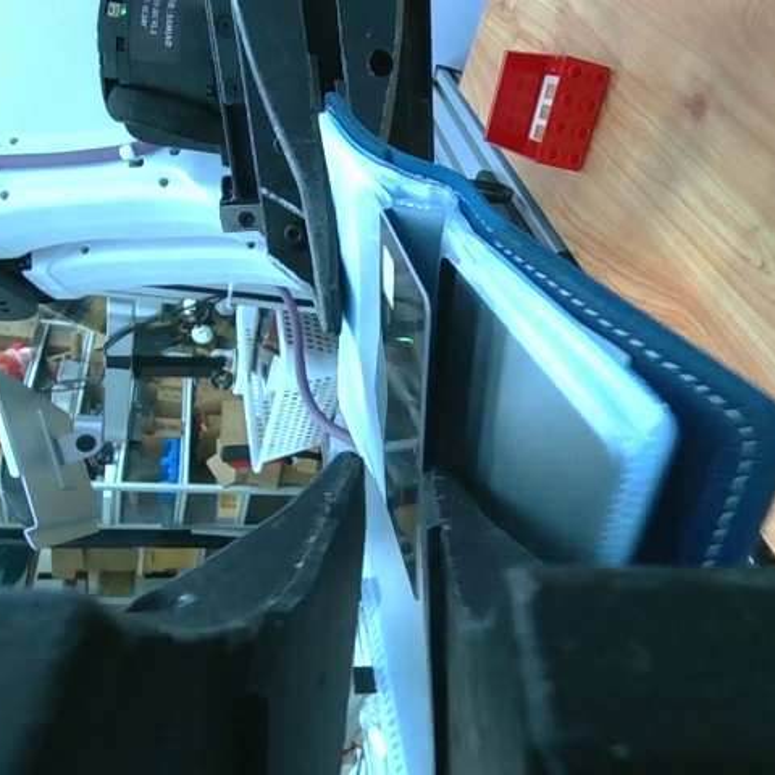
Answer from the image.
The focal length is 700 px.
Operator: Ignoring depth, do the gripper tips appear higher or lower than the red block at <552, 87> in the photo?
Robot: lower
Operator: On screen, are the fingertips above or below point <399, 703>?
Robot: above
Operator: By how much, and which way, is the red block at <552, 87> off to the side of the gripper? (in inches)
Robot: 3.5 in to the right
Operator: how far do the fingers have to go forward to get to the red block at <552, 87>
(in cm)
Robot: 33.8 cm
